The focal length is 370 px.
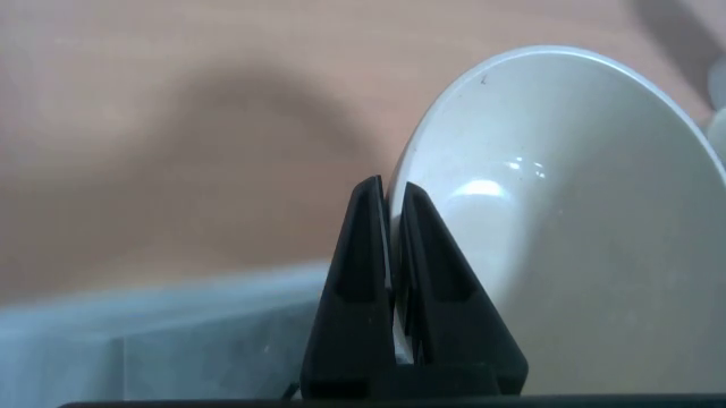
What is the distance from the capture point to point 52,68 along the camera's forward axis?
7.26 inches

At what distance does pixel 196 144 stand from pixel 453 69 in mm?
204

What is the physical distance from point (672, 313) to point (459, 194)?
3.74 inches

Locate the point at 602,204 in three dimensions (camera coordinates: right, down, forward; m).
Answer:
(0.107, -0.001, 0.164)

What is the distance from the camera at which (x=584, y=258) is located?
168 millimetres

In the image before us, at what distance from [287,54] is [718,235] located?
0.24 meters

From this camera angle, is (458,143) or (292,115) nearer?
(458,143)

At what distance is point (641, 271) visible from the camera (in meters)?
0.16

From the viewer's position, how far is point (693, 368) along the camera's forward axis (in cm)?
13.2

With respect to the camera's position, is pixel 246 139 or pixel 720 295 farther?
pixel 246 139

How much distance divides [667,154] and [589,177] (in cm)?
2.8

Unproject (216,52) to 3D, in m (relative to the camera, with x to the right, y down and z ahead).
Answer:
(-0.090, -0.094, 0.223)

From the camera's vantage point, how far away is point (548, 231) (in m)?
0.17

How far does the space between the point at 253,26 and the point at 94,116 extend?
0.369 ft

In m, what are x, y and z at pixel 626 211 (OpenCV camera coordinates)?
(0.115, 0.002, 0.159)

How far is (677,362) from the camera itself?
136 mm

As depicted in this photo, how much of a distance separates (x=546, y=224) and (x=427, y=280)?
4.63 inches

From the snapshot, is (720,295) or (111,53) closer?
(720,295)

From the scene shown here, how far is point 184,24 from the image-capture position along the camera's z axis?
0.22 m

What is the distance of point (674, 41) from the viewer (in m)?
0.50

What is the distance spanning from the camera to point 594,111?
0.480ft
